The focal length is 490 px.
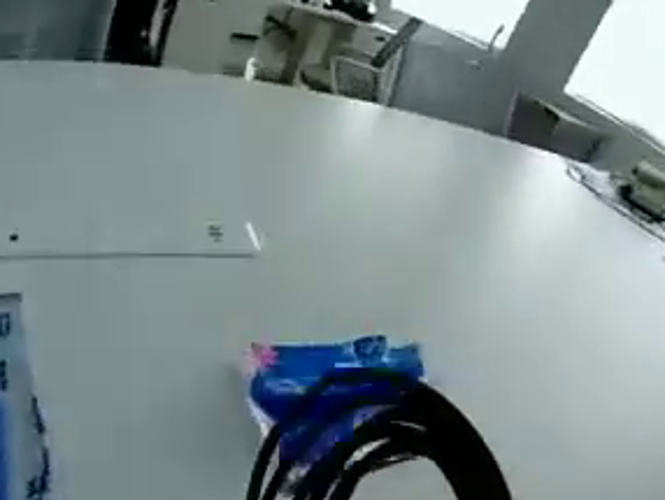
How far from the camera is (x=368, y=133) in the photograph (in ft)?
2.875

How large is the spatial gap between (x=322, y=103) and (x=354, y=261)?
566 millimetres

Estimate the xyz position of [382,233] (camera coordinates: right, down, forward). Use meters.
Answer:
(0.056, -0.018, 0.556)

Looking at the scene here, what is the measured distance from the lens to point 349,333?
1.281ft

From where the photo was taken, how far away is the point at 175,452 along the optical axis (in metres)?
0.256

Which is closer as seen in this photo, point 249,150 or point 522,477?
point 522,477

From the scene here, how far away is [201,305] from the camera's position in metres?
0.369

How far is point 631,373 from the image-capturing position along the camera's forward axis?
452 mm

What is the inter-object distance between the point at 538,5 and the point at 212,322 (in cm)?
308.0

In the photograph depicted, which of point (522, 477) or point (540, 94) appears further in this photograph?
point (540, 94)

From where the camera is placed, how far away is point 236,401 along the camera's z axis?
0.301 metres

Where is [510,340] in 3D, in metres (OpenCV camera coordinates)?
(0.170, 0.087, 0.444)

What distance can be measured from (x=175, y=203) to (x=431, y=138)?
64.7 centimetres

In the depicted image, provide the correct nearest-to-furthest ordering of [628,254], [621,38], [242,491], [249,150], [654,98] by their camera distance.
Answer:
1. [242,491]
2. [249,150]
3. [628,254]
4. [654,98]
5. [621,38]

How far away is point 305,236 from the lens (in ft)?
1.645

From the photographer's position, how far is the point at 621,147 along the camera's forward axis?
2094mm

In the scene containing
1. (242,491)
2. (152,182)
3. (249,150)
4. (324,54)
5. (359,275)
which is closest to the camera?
(242,491)

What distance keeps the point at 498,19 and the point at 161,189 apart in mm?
3134

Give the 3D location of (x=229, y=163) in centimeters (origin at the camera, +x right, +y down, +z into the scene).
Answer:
(-13.1, -10.4, 59.0)

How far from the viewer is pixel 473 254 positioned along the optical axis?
0.580 metres

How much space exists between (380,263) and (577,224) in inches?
21.20

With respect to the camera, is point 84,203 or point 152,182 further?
point 152,182

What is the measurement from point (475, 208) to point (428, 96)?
750mm
